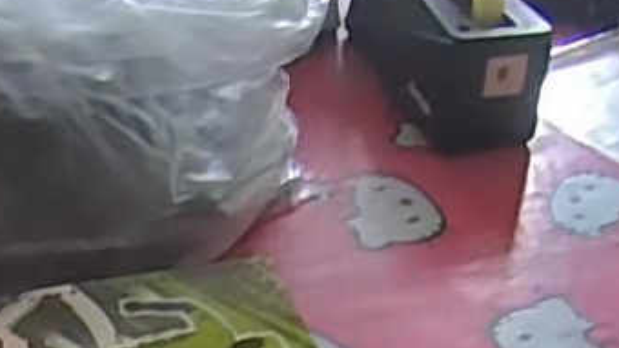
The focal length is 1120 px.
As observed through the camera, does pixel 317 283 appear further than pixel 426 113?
No

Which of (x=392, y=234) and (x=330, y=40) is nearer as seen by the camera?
(x=392, y=234)

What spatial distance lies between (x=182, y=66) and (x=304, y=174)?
12.8 cm

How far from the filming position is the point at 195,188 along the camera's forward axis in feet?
2.00

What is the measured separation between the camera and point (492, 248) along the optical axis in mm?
688

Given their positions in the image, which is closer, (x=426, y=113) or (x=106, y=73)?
(x=106, y=73)

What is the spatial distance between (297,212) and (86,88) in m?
0.17

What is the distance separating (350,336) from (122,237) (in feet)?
0.44

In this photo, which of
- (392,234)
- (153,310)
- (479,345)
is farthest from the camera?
(392,234)

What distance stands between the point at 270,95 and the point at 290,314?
17.9 cm

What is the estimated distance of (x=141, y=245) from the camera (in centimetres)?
59.7

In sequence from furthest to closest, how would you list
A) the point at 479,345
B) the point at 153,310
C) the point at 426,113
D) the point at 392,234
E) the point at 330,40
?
the point at 330,40 → the point at 426,113 → the point at 392,234 → the point at 479,345 → the point at 153,310

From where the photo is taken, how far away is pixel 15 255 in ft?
1.91

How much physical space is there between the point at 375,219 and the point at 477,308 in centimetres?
9.9

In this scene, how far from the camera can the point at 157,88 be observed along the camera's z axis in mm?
631

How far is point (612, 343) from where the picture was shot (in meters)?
0.62

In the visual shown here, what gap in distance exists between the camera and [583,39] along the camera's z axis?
37.42 inches

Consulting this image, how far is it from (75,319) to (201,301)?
61 millimetres

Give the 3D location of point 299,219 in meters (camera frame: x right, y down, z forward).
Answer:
(-0.006, 0.028, 0.701)

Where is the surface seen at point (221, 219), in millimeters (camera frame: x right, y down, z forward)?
(-48, 25, 620)

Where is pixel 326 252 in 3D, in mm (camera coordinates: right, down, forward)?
(11, 47, 676)

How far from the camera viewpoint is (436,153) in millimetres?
771

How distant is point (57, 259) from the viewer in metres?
0.59
